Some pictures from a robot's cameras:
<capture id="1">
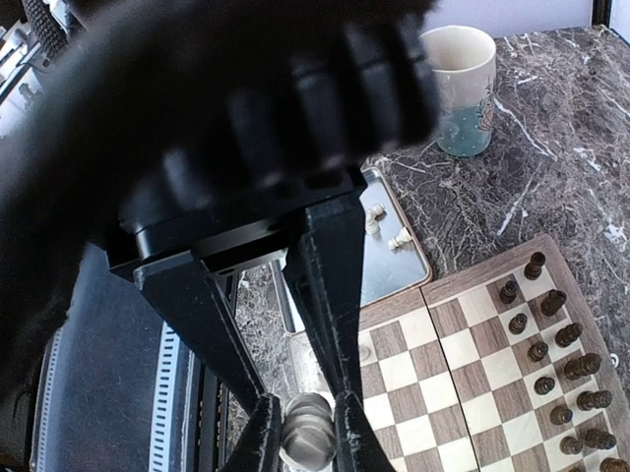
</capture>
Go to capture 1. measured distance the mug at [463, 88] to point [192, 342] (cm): 32.0
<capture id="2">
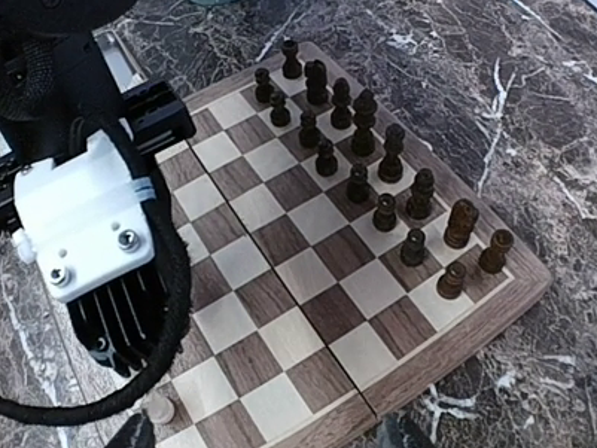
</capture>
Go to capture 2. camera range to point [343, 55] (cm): 45.7
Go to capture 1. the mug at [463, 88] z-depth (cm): 28.4
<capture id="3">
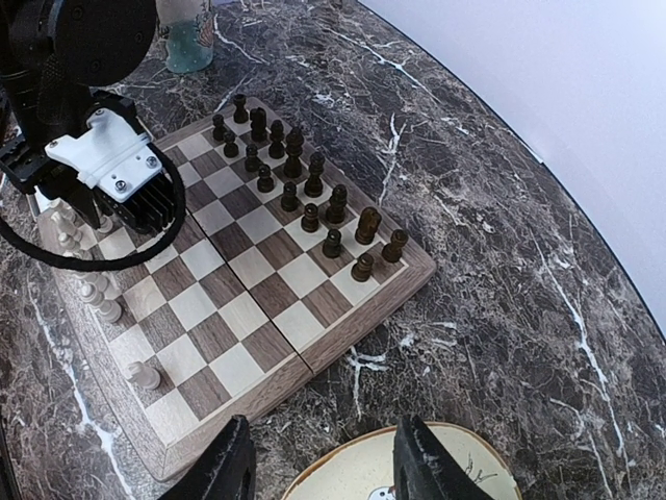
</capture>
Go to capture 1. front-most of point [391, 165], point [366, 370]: point [366, 370]
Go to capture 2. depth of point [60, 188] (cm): 16.6
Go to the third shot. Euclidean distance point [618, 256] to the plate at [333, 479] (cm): 46.5
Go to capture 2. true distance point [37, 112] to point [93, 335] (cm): 8.5
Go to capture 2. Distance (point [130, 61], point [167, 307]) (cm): 39.6
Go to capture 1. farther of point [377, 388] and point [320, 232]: point [377, 388]
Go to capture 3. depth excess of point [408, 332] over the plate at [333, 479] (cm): 8.2
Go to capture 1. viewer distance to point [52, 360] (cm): 54.0
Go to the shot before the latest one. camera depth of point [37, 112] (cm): 16.9
